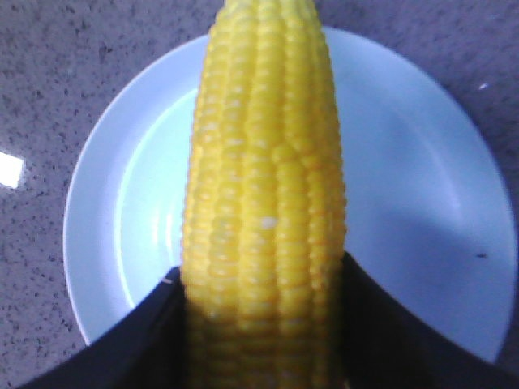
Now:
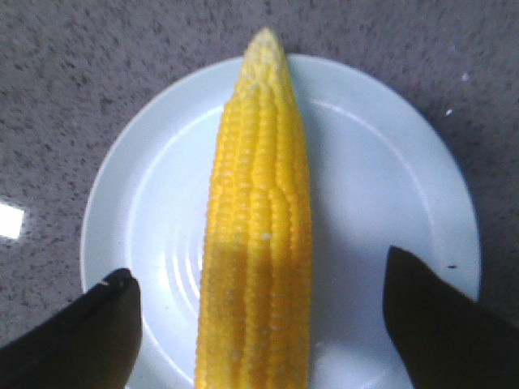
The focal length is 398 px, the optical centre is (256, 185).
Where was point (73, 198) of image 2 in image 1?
[63, 150]
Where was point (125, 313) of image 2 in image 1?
on the gripper
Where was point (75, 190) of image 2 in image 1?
[65, 141]
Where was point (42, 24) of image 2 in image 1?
out of view
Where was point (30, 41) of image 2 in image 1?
out of view
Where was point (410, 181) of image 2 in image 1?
[431, 160]
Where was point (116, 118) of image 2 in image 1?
[115, 68]
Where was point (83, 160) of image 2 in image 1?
[76, 111]
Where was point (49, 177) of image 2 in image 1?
[39, 125]
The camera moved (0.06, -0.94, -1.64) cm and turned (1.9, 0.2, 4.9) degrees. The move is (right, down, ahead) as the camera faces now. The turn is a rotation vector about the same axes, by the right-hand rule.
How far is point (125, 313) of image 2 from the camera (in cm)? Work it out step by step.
Same point in image 1: it moves with the camera, so can't triangulate
Depth ≈ 10.5 cm
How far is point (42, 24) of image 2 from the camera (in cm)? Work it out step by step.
Same point in image 1: out of view, so can't triangulate
Depth ≈ 24.3 cm
